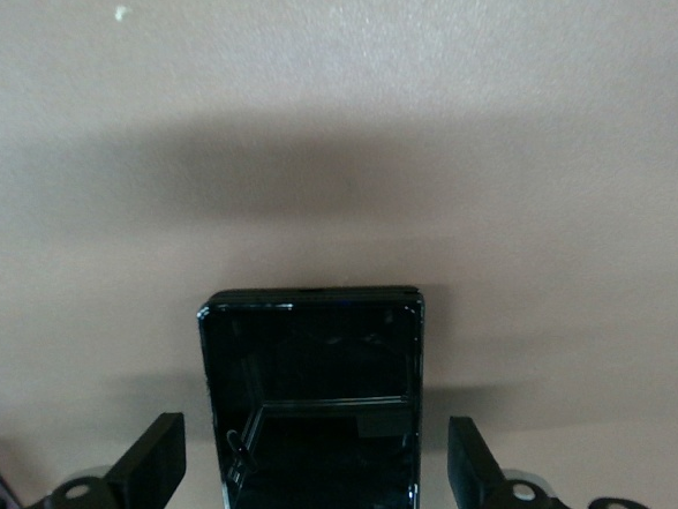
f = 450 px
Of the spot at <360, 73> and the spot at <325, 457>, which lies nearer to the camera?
Closer: the spot at <360, 73>

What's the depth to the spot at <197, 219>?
Approximately 5.6 inches.

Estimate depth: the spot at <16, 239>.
It's about 5.7 inches away.

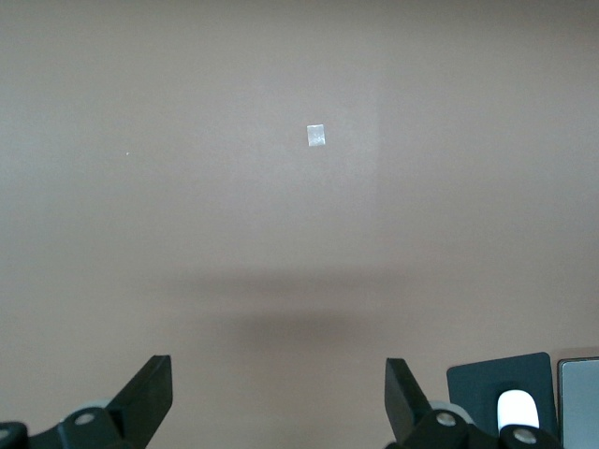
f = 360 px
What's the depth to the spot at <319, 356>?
Approximately 22.1 inches.

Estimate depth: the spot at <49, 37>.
It's about 20.5 inches away.

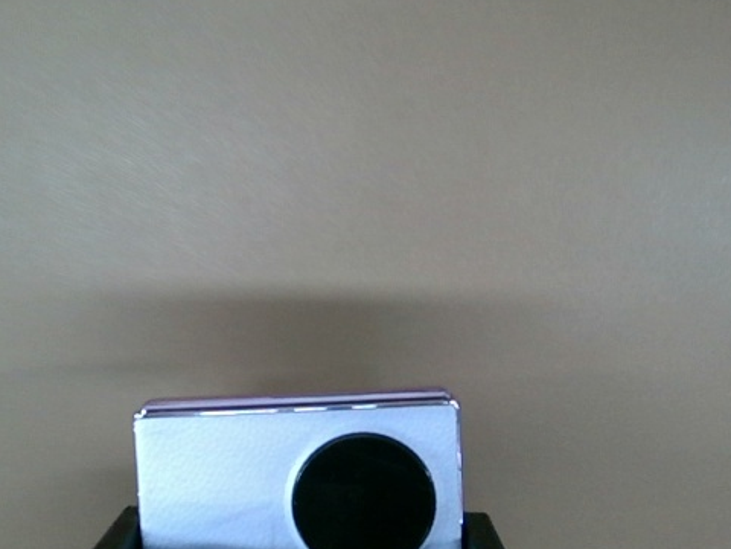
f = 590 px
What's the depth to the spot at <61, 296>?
Approximately 8.3 inches.

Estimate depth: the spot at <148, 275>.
It's about 8.6 inches away.

